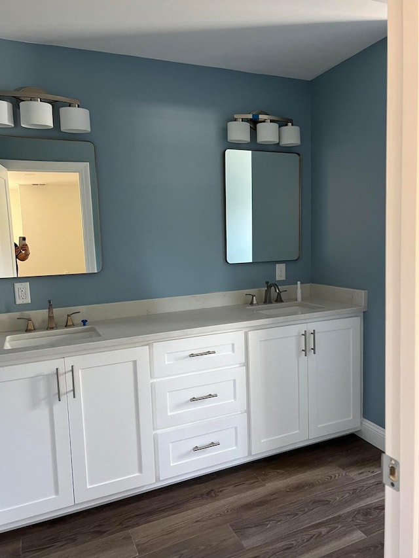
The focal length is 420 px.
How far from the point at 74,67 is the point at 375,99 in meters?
1.77

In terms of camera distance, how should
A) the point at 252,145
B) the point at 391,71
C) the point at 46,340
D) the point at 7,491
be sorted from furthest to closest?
the point at 252,145, the point at 46,340, the point at 7,491, the point at 391,71

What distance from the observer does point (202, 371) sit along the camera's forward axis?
2.29m

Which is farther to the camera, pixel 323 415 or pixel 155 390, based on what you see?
pixel 323 415

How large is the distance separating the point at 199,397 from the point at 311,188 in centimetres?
179

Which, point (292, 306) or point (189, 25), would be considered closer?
point (189, 25)

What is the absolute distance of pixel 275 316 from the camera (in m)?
2.46

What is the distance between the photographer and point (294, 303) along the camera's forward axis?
2975 mm

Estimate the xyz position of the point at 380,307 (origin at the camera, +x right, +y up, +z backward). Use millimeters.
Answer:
(1047, -177, -2605)

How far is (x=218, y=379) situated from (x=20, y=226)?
1388 mm

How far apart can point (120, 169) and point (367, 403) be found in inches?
85.1

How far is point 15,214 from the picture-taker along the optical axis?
2348 millimetres

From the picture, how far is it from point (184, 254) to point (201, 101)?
1.00m

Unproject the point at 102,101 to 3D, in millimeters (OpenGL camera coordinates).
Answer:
(-632, 1051, -2506)

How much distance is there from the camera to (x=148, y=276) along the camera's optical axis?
2699mm

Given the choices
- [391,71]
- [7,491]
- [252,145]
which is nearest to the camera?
[391,71]

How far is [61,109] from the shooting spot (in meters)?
2.35

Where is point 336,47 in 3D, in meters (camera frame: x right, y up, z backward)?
(0.77, 1.40, -2.56)

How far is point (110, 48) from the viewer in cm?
244

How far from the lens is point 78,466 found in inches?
80.4

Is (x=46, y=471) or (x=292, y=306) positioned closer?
(x=46, y=471)

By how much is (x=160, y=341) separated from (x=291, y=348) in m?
0.81

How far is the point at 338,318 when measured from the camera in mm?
2641
